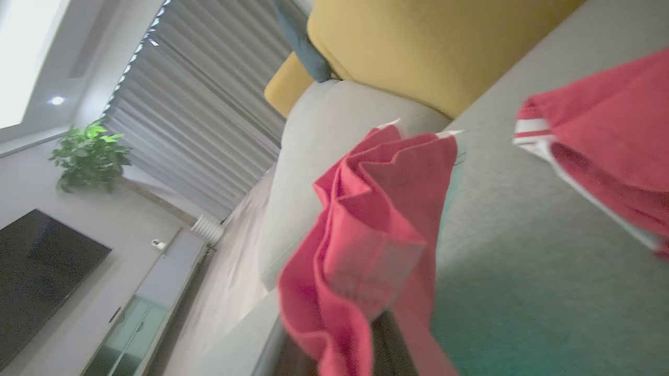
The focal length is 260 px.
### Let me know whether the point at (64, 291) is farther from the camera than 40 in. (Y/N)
Y

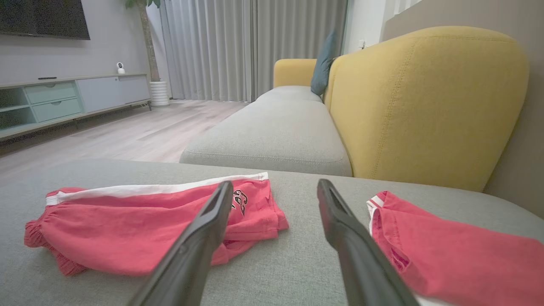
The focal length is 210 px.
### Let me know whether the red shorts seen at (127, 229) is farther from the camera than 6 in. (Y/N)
Y

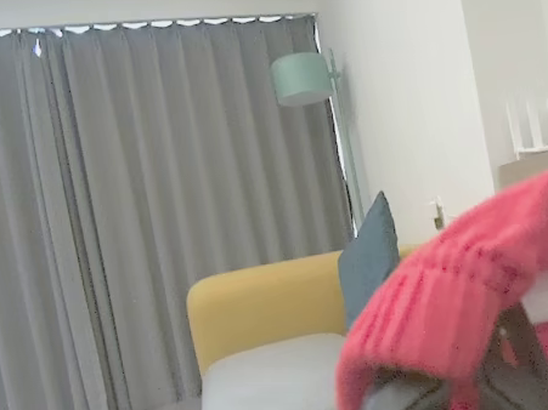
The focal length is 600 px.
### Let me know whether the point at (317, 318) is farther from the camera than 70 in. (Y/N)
Y

